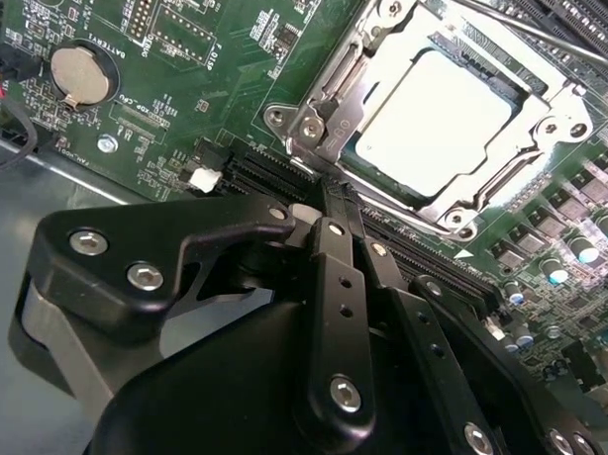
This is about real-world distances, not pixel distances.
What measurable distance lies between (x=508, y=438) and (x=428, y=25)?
11.3 centimetres

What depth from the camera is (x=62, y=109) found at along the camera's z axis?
149 millimetres

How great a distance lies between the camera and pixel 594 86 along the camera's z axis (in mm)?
131

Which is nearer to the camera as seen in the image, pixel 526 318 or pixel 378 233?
pixel 378 233

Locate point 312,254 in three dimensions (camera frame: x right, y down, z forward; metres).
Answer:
(0.002, 0.007, 0.104)

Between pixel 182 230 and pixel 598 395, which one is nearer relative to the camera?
pixel 182 230

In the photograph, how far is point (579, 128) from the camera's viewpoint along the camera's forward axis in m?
0.14

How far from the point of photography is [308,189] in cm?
16.1

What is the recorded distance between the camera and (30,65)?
136mm

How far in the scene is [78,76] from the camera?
13.5 centimetres

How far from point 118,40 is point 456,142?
123 mm

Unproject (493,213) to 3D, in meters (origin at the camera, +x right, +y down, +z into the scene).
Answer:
(0.079, -0.006, 0.163)

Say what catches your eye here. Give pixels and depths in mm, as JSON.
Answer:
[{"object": "cpu cover", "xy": [525, 151], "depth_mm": 144}, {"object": "coin battery", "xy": [82, 74], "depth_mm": 135}]

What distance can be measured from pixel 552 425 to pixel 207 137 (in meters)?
0.14

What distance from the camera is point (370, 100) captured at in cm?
13.3

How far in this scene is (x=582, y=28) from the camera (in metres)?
0.12

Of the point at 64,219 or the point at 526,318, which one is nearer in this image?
the point at 64,219

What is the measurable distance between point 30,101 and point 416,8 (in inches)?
5.63
